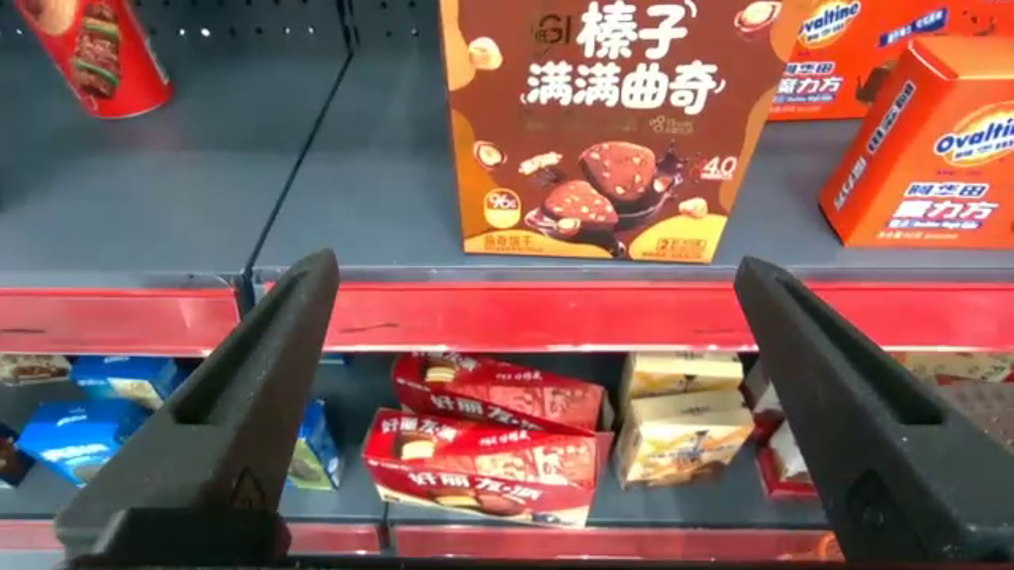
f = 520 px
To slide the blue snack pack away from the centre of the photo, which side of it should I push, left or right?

right

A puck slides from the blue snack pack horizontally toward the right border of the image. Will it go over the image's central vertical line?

yes

